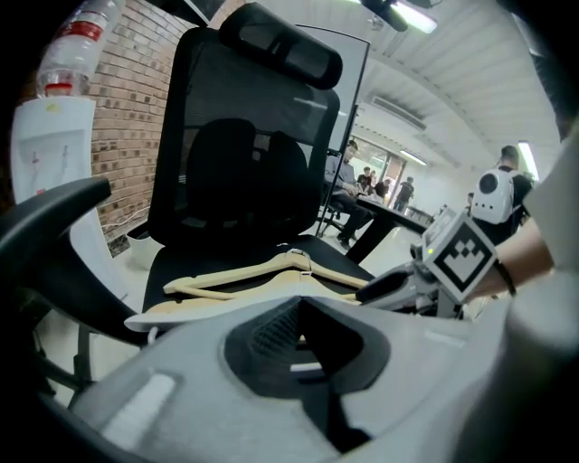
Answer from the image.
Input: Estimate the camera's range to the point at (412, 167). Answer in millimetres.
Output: 3185
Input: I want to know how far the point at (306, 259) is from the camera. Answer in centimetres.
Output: 31.3
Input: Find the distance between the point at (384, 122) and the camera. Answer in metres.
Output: 2.443
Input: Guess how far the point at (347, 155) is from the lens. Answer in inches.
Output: 54.6
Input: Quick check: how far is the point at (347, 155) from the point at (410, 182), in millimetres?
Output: 3331
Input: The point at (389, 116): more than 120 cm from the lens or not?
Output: yep
